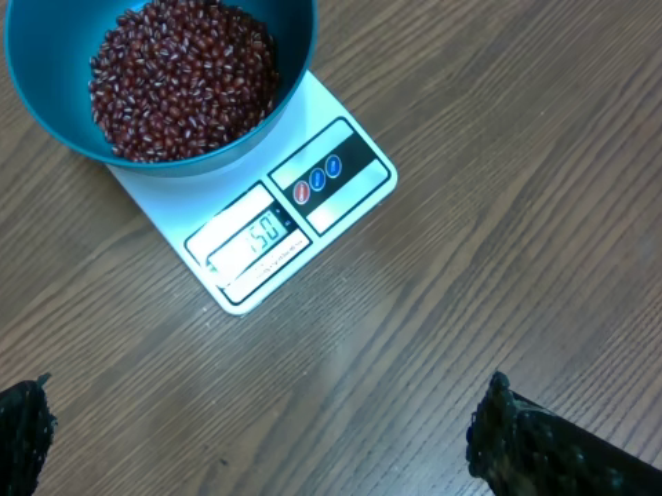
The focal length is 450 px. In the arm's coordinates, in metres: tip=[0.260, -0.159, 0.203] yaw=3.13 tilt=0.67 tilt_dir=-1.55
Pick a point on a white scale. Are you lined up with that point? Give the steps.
White scale: at (247, 218)
Where the gripper would land if it went straight down: (273, 365)
Offset right in the image ≈ -0.017 m
Offset up in the image ≈ 0.096 m
Image right, in the arm's axes = (cos(yaw), sin(yaw)) = (cos(3.13), sin(3.13)) = (-1.000, 0.012)
Image up, in the arm's axes = (-sin(yaw), cos(yaw)) = (-0.012, -1.000)
Move = offset right * image right + offset up * image up = -0.017 * (-1.000, 0.012) + 0.096 * (-0.012, -1.000) = (0.016, -0.096) m
Goal = tip + move = (0.260, -0.159) + (0.016, -0.096) = (0.276, -0.255) m
Distance to move = sqrt(0.016^2 + (-0.096)^2) = 0.097 m
Lined up (within 0.02 m)? 0.097 >= 0.02, so no
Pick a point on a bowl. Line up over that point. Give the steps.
Bowl: at (54, 28)
Where the gripper would land if it went straight down: (273, 365)
Offset right in the image ≈ -0.132 m
Offset up in the image ≈ 0.197 m
Image right, in the arm's axes = (cos(yaw), sin(yaw)) = (cos(3.13), sin(3.13)) = (-1.000, 0.012)
Image up, in the arm's axes = (-sin(yaw), cos(yaw)) = (-0.012, -1.000)
Move = offset right * image right + offset up * image up = -0.132 * (-1.000, 0.012) + 0.197 * (-0.012, -1.000) = (0.130, -0.199) m
Goal = tip + move = (0.260, -0.159) + (0.130, -0.199) = (0.390, -0.358) m
Distance to move = sqrt(0.130^2 + (-0.199)^2) = 0.238 m
Lined up to begin with (within 0.02 m)? 0.238 >= 0.02, so no
